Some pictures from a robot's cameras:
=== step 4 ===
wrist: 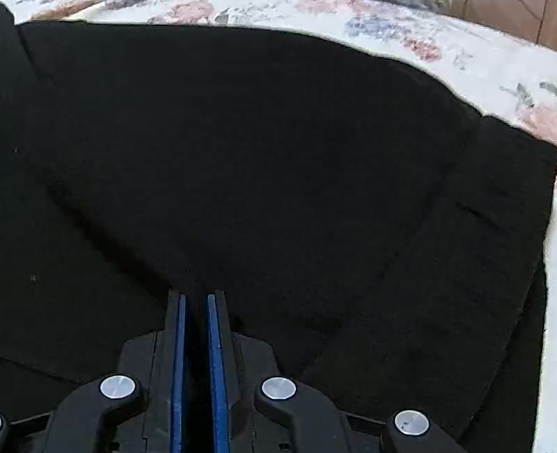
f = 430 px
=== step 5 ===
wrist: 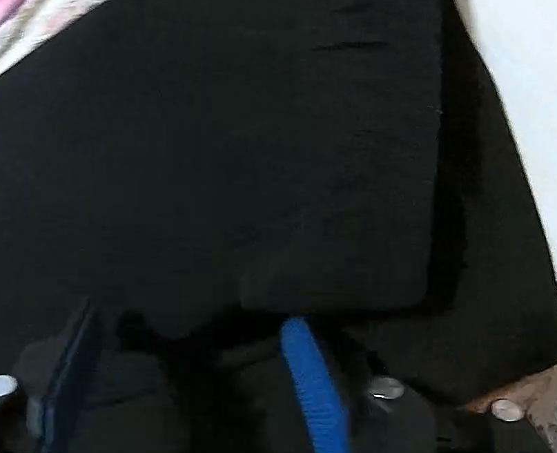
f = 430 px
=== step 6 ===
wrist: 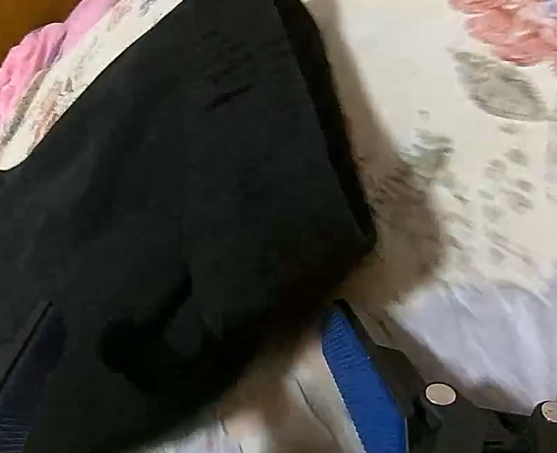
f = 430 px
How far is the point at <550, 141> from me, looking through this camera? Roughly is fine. In camera coordinates, the point at <550, 141> has a depth of 11 centimetres.
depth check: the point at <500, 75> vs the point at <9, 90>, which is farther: Of the point at <500, 75> and the point at <9, 90>, the camera is farther from the point at <9, 90>.
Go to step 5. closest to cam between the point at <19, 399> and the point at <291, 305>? Weighing the point at <19, 399> against the point at <291, 305> for camera distance, the nearer is the point at <19, 399>.
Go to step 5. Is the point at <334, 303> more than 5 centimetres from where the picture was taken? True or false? true
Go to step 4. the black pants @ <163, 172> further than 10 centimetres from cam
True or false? true
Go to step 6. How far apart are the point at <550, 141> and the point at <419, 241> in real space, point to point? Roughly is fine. In the real scene, the point at <550, 141> and the point at <419, 241> are separated by 5 centimetres, point to point.
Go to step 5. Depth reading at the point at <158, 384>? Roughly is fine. The camera depth at the point at <158, 384> is 13 centimetres.
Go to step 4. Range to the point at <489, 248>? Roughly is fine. The point at <489, 248> has a depth from the camera of 16 centimetres.
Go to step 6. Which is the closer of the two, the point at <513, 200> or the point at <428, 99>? Measured from the camera, the closer of the point at <513, 200> and the point at <428, 99> is the point at <513, 200>.
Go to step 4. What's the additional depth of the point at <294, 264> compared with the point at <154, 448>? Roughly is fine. With the point at <154, 448> set to zero depth, the point at <294, 264> sits at 10 centimetres.
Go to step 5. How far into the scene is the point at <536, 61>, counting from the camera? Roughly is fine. The point at <536, 61> is at a depth of 15 centimetres.
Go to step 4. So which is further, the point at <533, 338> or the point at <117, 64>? Between the point at <533, 338> and the point at <117, 64>, the more distant from the lens is the point at <117, 64>.
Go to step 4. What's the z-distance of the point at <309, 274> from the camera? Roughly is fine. From where the picture was taken, the point at <309, 274> is about 16 centimetres away.
